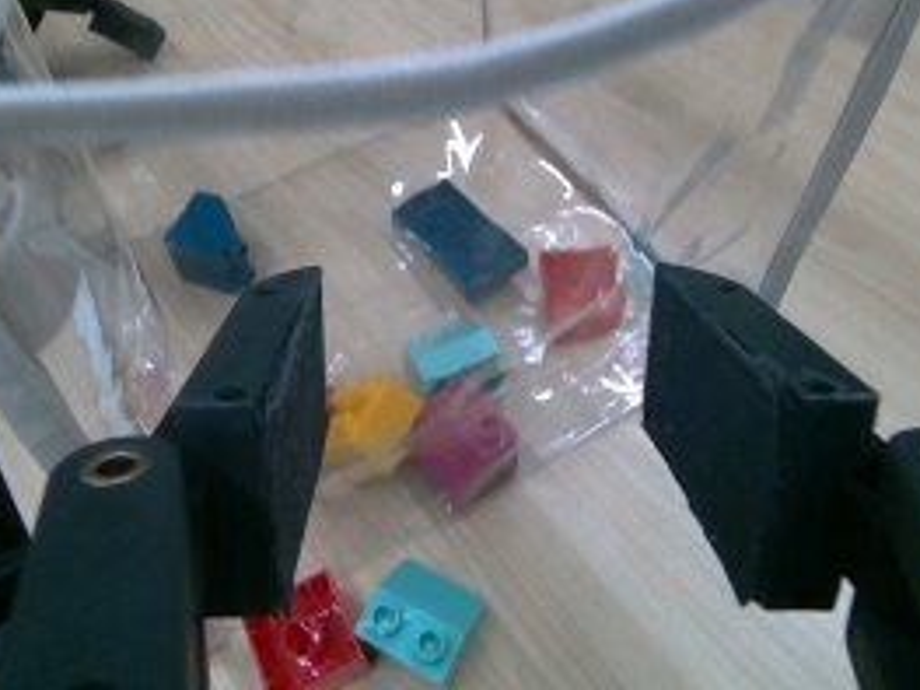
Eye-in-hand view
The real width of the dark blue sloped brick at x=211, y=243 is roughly 3.1 centimeters.
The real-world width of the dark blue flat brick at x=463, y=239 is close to 3.1 centimeters.
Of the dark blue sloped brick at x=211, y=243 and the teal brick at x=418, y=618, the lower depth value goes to the teal brick.
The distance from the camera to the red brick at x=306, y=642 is 24.9 centimeters.
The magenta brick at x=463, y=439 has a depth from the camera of 26.9 centimeters.
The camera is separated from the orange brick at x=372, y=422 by 27.1 centimeters.
